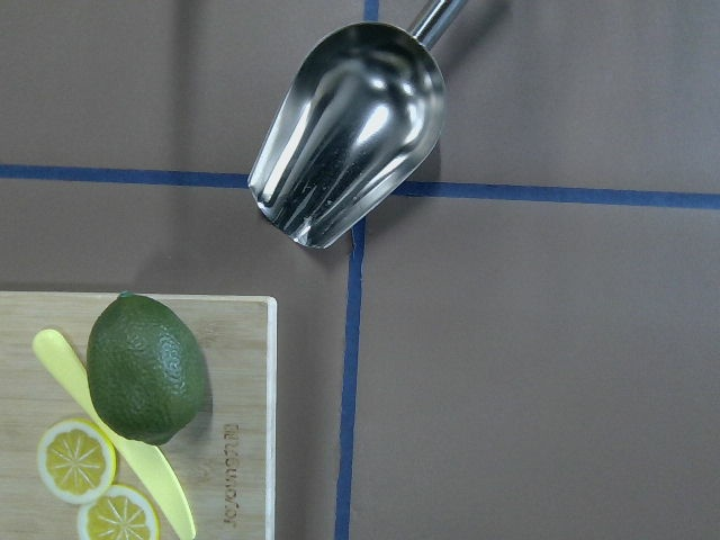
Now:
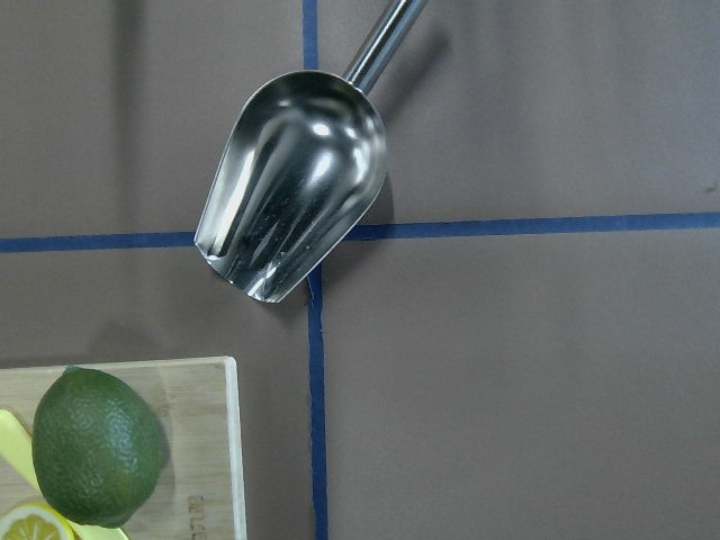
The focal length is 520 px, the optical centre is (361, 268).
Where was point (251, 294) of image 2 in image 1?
[297, 239]
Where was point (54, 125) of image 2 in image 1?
[113, 58]
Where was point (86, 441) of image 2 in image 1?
[140, 361]
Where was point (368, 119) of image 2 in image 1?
[427, 77]
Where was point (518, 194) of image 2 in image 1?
[562, 163]
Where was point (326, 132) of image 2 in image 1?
[384, 86]
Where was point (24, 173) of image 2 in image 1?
[81, 104]
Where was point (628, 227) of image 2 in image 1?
[666, 204]
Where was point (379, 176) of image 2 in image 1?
[433, 133]
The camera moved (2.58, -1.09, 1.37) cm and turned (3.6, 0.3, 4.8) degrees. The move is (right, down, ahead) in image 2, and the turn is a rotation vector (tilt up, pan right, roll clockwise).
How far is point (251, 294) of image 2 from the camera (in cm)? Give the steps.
In image 1: (297, 239)
Lens distortion: small
Corrected for the turn = (297, 239) rotated by (-3.6, -0.3, -4.8) degrees = (293, 277)
Disparity in x = 293 - 251 = 42 px
Pixels from centre = 293 - 361 = -68 px
Depth = (focal length · move right - pixels from centre · move ahead) / disparity = (520 · 2.58 - (-68) · 1.37) / 42 = (1341.6 - (-93.16)) / 42 = 1434.76 / 42 = 34.2 cm
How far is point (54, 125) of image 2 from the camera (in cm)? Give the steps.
In image 1: (113, 58)
Lens distortion: small
Corrected for the turn = (113, 58) rotated by (-3.6, -0.3, -4.8) degrees = (100, 116)
Disparity in x = 100 - 54 = 46 px
Pixels from centre = 100 - 361 = -261 px
Depth = (focal length · move right - pixels from centre · move ahead) / disparity = (520 · 2.58 - (-261) · 1.37) / 46 = (1341.6 - (-357.57)) / 46 = 1699.17 / 46 = 36.9 cm
